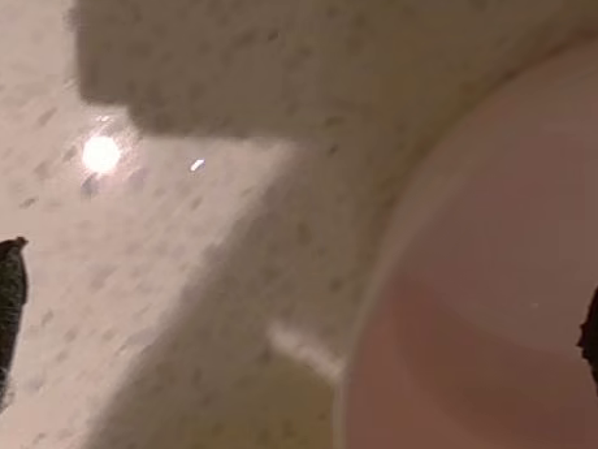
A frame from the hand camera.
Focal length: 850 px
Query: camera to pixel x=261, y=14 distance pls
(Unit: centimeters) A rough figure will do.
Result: Around 16 cm
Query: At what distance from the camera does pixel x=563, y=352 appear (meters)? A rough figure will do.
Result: Around 0.19 m
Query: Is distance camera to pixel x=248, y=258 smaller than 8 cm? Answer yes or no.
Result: No
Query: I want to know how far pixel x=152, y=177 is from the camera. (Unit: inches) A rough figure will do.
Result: Around 7 in
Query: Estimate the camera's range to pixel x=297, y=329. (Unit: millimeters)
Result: Around 186 mm
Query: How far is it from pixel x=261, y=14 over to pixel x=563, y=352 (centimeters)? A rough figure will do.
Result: Around 10 cm
